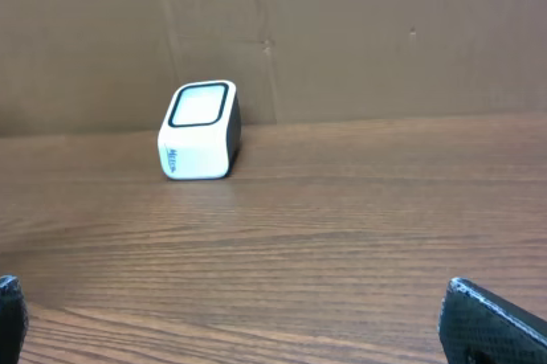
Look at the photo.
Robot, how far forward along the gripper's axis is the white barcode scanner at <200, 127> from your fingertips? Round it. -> 41 cm.
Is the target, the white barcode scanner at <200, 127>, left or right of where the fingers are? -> Left.
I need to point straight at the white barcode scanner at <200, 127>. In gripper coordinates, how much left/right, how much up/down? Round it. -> Left 4 cm, then down 13 cm.
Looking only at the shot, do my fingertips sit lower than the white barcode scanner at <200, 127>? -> Yes.
